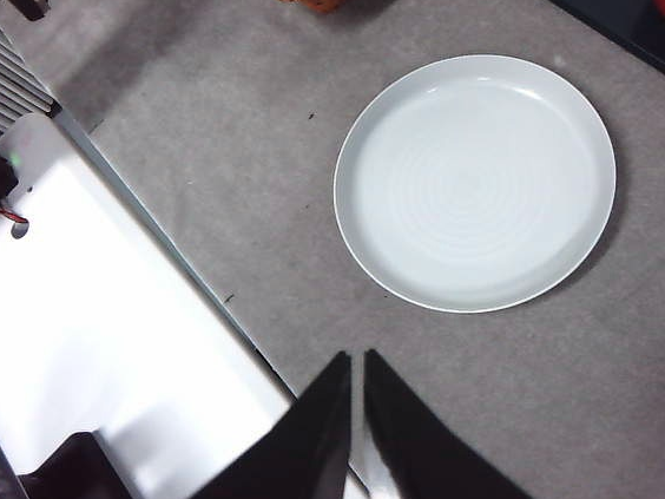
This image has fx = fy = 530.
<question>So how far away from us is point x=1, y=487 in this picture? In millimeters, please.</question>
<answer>Point x=1, y=487 sits about 306mm away.</answer>
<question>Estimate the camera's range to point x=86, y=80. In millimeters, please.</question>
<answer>Maybe 521mm.</answer>
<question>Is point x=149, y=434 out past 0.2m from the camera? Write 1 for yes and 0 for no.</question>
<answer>1</answer>
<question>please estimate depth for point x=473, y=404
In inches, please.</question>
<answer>The depth is 13.1in.</answer>
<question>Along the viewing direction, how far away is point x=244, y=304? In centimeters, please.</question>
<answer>40.4cm.</answer>
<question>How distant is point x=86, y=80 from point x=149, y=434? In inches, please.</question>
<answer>Close to 13.3in.</answer>
